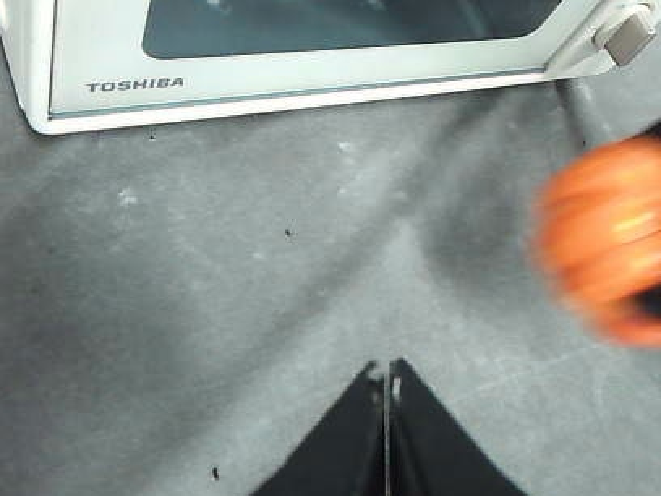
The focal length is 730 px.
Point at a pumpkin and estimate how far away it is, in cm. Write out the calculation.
Location: (619, 234)
Edge pixels: (633, 138), (633, 344)
Apparent size = 344 − 138 = 206 px
Physical size ≈ 8.2 cm
Distance = focal length × physical size / apparent size = 730 × 8.2 / 206 = 29.1 cm
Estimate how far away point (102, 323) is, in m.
0.318
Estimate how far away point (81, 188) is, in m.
0.344
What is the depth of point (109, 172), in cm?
35.3
